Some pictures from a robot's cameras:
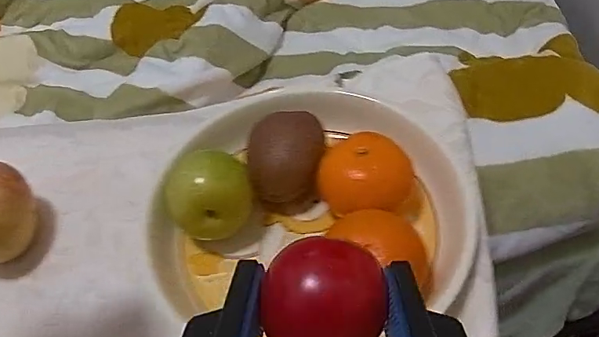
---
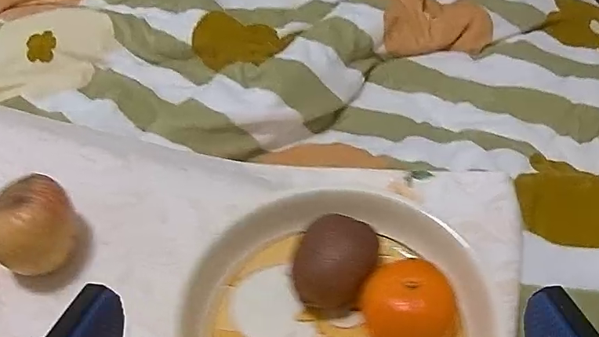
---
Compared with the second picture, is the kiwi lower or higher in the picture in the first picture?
higher
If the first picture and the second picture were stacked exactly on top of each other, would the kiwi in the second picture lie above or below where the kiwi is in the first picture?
below
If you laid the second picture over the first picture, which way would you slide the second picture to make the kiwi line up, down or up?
up
